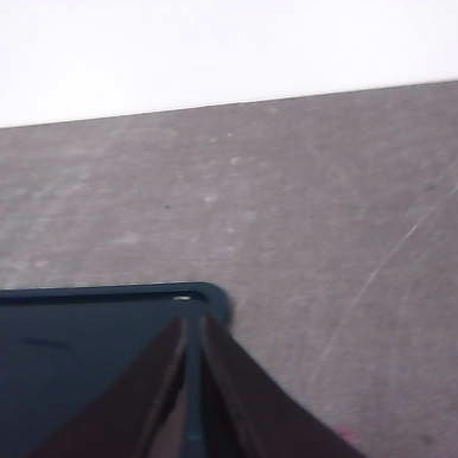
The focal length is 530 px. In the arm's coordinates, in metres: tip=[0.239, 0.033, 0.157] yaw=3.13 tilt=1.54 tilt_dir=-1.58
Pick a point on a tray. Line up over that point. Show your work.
Tray: pixel (4, 375)
Where the gripper would land: below the picture
Gap right in the picture: about -0.141 m
Gap up in the picture: about 0.155 m
Picture right, in the arm's axes = (cos(yaw), sin(yaw)) = (cos(3.13), sin(3.13)) = (-1.000, 0.012)
Picture up, in the arm's axes = (-sin(yaw), cos(yaw)) = (-0.012, -1.000)
Move = gap right * picture right + gap up * picture up = -0.141 * (-1.000, 0.012) + 0.155 * (-0.012, -1.000) = (0.139, -0.157) m
Target = tip + move = (0.239, 0.033) + (0.139, -0.157) = (0.378, -0.124) m
Length of the move = sqrt(0.139^2 + (-0.157)^2) = 0.210 m
Lined up to begin with (within 0.02 m)? 0.210 >= 0.02, so no
